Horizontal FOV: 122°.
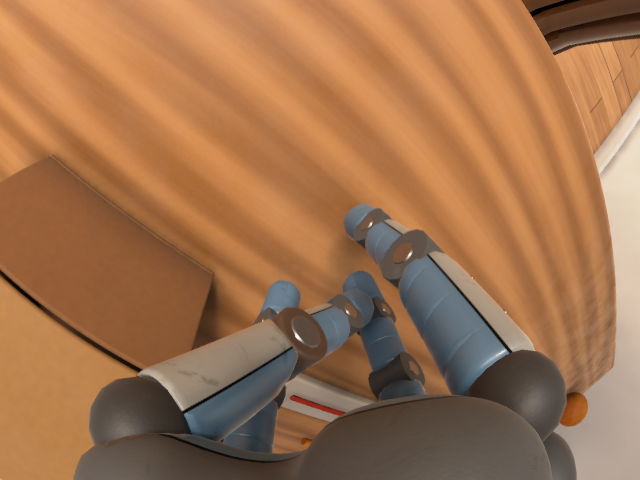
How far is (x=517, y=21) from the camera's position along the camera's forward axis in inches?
5.29

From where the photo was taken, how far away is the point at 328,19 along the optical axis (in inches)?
5.36

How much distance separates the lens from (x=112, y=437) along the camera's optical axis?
0.04 meters

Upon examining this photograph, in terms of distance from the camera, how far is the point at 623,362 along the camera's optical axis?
552mm

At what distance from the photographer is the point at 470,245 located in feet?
0.73

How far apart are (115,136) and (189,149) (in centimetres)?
5.5

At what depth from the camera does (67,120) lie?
142mm

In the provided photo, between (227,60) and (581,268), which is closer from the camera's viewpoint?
(227,60)

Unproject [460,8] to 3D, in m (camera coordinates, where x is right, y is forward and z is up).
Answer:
(0.087, 0.133, 0.144)

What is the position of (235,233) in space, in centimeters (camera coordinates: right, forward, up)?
(-5.8, 19.9, 0.4)

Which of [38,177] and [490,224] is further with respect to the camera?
[490,224]

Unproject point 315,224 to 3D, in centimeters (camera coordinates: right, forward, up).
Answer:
(-0.3, 20.1, 1.0)

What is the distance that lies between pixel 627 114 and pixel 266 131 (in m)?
1.80

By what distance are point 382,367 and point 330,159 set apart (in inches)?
4.85

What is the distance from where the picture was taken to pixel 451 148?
181 mm

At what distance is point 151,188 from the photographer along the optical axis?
176 mm

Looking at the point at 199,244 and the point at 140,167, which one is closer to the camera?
the point at 140,167

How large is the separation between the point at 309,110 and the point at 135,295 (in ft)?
0.48

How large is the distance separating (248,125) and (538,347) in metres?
0.45

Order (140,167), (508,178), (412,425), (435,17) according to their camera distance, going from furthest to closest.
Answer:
(508,178), (140,167), (435,17), (412,425)

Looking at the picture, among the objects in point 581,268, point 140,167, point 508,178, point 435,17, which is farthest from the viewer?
point 581,268

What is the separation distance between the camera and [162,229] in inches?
7.56

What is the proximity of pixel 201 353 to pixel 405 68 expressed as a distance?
0.576 ft
